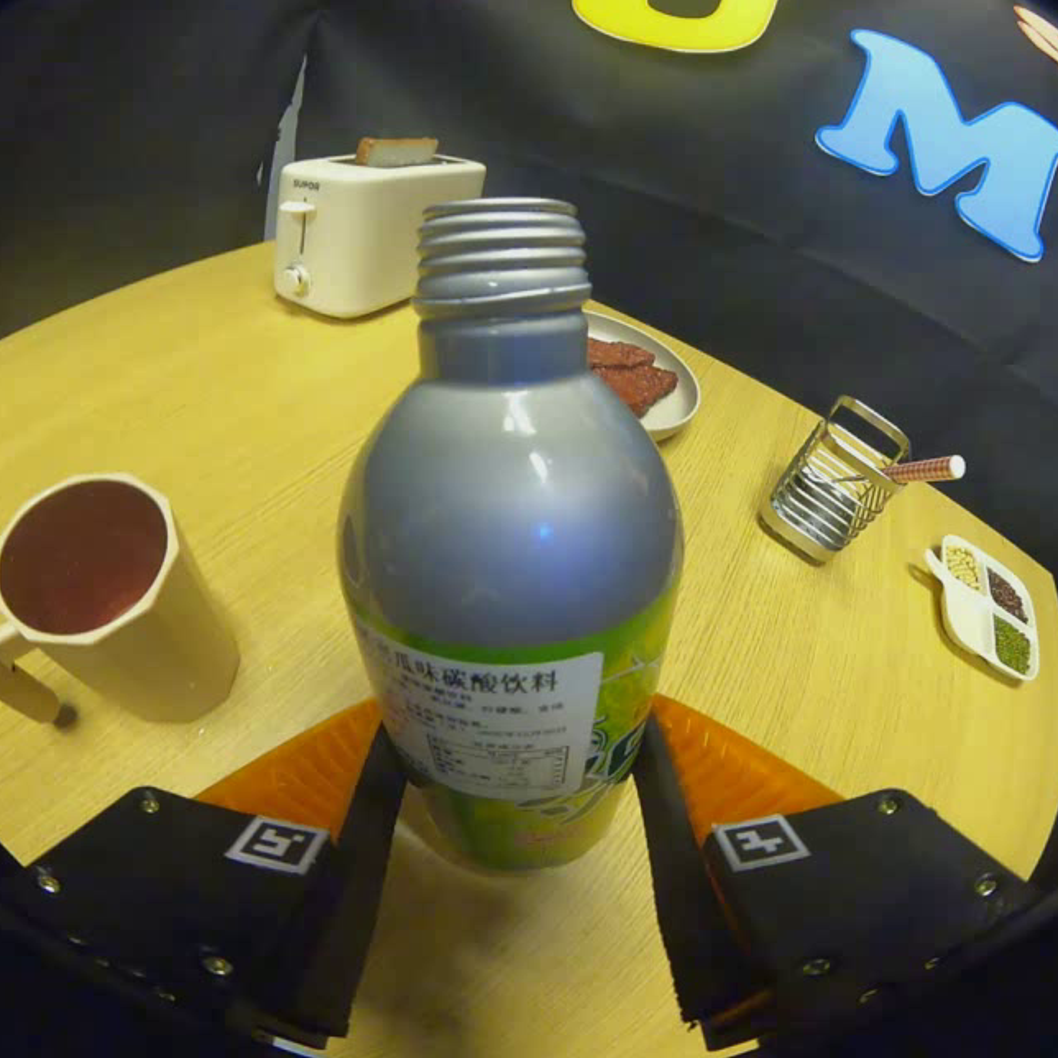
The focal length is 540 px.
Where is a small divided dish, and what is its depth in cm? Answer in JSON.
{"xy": [984, 598], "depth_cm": 33.7}
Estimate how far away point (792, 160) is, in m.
0.48
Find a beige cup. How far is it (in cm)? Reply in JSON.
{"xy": [94, 579], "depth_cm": 18.8}
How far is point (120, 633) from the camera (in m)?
0.13
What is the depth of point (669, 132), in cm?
53.8
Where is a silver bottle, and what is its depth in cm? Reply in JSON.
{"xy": [510, 513], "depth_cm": 7.6}
